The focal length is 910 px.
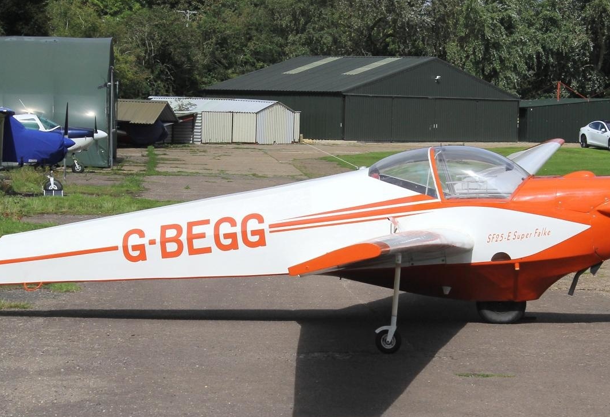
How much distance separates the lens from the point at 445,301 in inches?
456

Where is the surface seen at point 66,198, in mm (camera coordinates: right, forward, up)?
(-5982, 22630, 257)

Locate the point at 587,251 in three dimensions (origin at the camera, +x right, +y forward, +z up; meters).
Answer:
(2.95, 9.75, -0.45)

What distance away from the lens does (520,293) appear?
9977 millimetres

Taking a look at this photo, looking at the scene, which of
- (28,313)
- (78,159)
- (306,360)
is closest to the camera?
(306,360)

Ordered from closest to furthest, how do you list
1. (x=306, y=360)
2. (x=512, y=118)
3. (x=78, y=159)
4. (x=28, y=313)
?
(x=306, y=360)
(x=28, y=313)
(x=78, y=159)
(x=512, y=118)

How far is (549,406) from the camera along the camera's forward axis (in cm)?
733

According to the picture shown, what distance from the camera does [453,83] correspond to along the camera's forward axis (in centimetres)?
6340

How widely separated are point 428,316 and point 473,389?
2.93 meters

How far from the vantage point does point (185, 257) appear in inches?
383

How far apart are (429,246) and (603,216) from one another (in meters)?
2.28

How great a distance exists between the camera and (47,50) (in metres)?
37.2

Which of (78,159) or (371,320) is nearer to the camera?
(371,320)

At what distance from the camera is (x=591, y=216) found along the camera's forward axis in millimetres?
9703

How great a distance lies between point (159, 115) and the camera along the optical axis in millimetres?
51527

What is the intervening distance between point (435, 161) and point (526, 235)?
1.23 metres

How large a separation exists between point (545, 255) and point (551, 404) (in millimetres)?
2649

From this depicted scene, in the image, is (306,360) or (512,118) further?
(512,118)

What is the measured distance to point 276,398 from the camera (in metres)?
7.45

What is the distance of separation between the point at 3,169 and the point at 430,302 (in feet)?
58.0

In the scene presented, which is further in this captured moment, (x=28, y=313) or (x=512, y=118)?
(x=512, y=118)

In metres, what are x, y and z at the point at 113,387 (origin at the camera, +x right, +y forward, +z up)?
(-1.62, 7.59, -1.52)

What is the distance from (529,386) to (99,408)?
3626 millimetres
